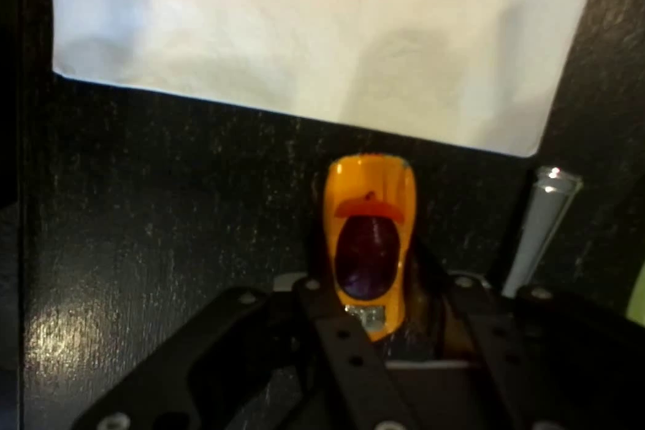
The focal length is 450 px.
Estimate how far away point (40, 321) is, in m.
0.183
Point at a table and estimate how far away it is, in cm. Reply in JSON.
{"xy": [164, 233], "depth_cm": 16.9}
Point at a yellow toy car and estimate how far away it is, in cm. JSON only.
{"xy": [370, 246], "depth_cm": 14.3}
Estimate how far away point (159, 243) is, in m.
0.170
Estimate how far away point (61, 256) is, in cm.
17.3
